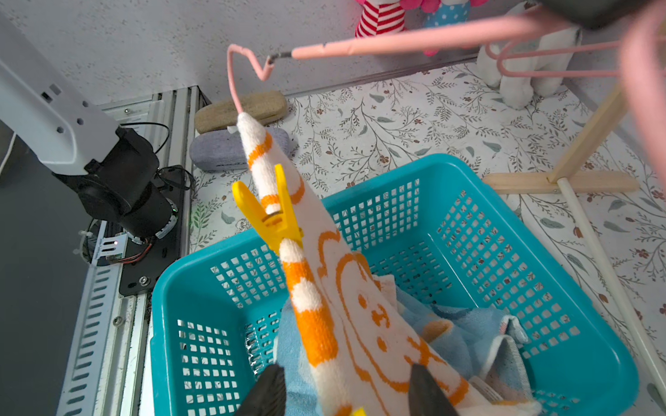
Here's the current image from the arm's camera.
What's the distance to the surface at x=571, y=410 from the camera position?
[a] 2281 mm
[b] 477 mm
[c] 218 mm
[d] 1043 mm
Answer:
[c] 218 mm
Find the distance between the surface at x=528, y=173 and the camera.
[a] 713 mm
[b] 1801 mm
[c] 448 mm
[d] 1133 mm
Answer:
[c] 448 mm
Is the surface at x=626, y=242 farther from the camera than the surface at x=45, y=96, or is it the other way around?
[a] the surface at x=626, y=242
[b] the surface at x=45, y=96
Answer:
[a] the surface at x=626, y=242
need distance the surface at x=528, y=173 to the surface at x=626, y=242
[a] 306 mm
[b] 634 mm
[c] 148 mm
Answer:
[c] 148 mm
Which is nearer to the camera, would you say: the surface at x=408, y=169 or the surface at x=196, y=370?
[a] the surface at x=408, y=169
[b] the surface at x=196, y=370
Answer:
[b] the surface at x=196, y=370
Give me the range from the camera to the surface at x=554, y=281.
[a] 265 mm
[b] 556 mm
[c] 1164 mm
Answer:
[a] 265 mm
